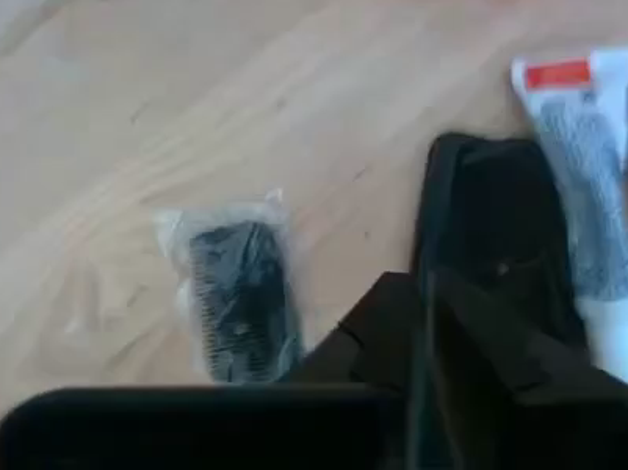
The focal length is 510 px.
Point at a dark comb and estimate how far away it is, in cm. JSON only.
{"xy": [240, 296], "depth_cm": 16.2}
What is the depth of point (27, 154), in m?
0.160
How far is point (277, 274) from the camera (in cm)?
16.2
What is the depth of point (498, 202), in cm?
15.3
